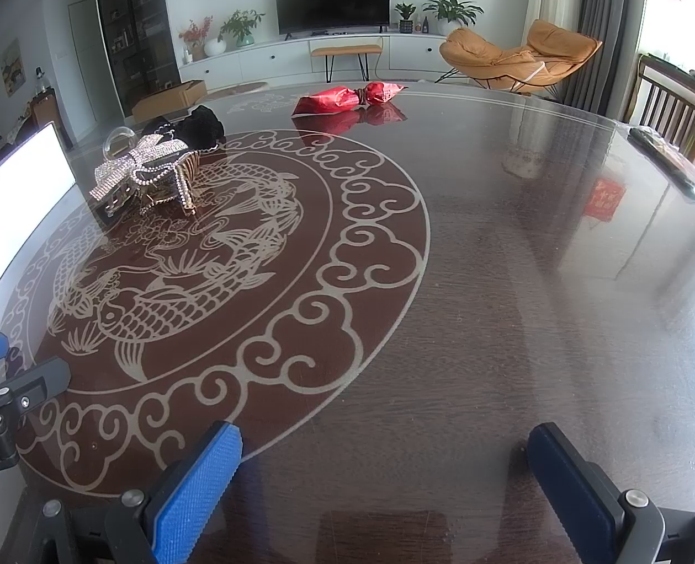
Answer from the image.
### Please report the distance between the lens and pixel <334, 373>. (Unit: inches)
around 4.9 inches

### Find the distance between pixel <515, 325> and pixel <536, 275>. (Unit: inches)
around 1.4 inches

### which one is more distant pixel <441, 202> or pixel <515, 325>
pixel <441, 202>

### Where along the depth axis is pixel <536, 275>, counting from the camera? (Unit: inches)
around 5.9 inches

### Taking 12 inches as the threshold, is pixel <454, 254> beyond it from the camera? Write 1 for yes and 0 for no.
0

### is pixel <555, 117> further away than 6 inches from cam
Write 1 for yes and 0 for no.
1

